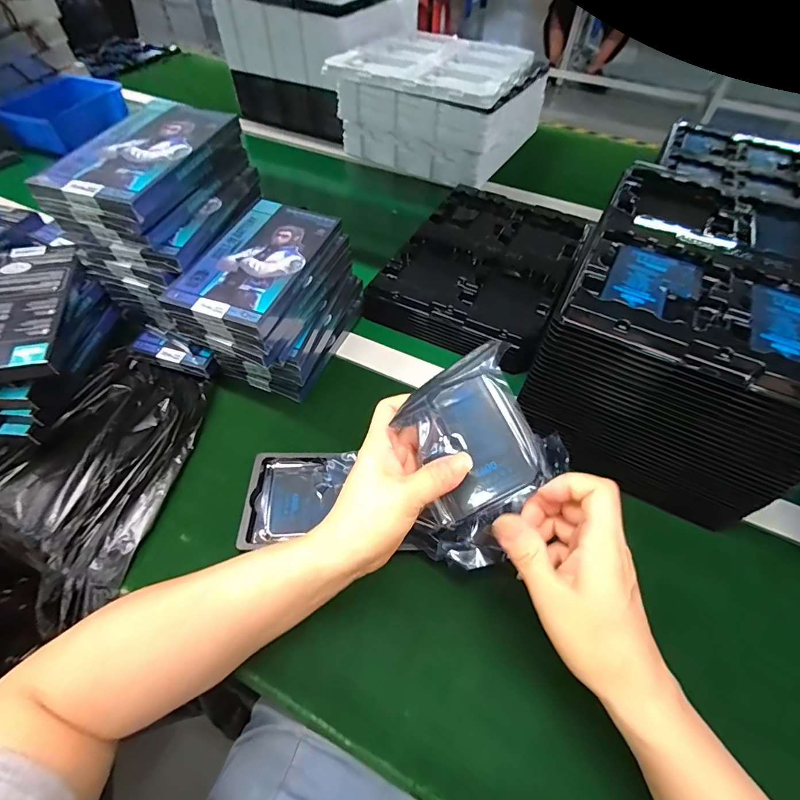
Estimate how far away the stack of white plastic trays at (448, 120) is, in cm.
76.7
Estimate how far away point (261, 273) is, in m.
0.38
